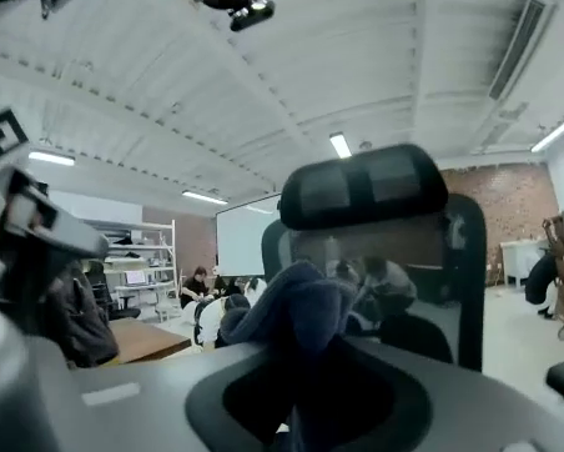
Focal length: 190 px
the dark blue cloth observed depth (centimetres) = 7.1
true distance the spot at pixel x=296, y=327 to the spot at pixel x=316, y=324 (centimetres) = 0.9
